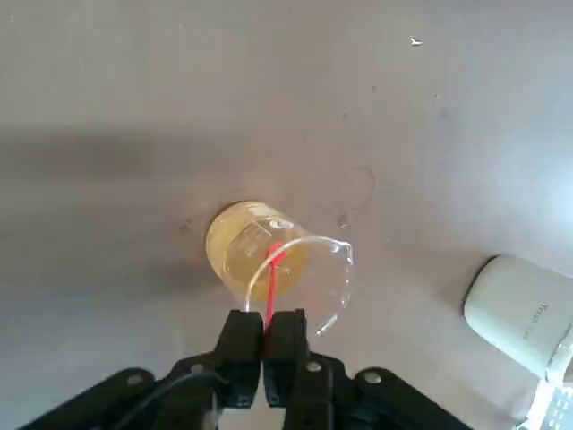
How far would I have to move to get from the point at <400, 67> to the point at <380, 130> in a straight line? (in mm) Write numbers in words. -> Fifty-seven millimetres.
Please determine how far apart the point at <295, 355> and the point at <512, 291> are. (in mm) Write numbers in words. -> Four hundred thirty-nine millimetres.
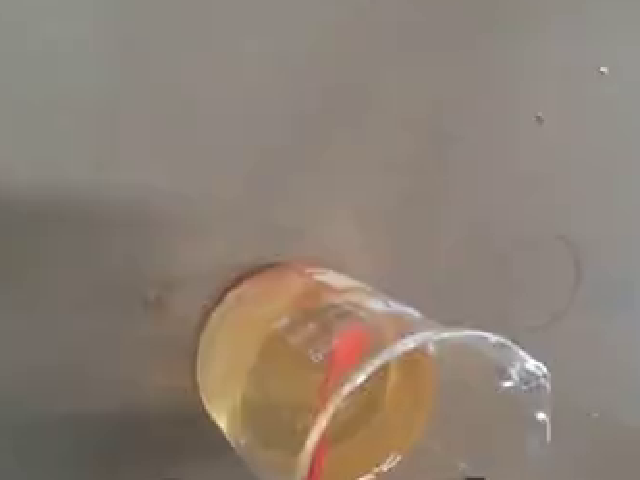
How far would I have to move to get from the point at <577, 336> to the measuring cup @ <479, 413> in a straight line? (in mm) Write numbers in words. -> One hundred thirty millimetres.
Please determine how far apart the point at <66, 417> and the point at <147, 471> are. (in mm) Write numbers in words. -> Thirty-five millimetres.
